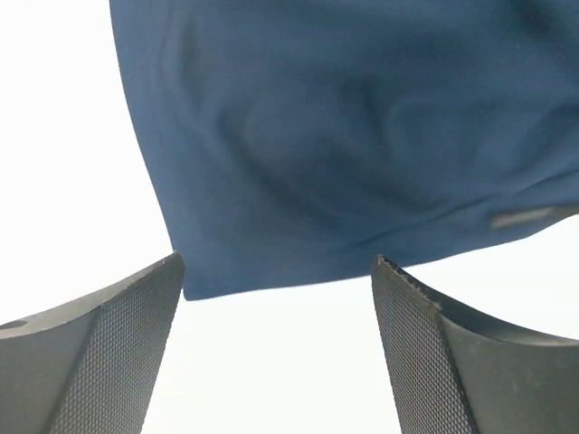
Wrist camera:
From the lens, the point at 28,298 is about 21cm away.
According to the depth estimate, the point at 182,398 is 23cm from the camera.
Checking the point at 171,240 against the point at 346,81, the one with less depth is the point at 346,81.
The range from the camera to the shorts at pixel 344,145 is 18cm.
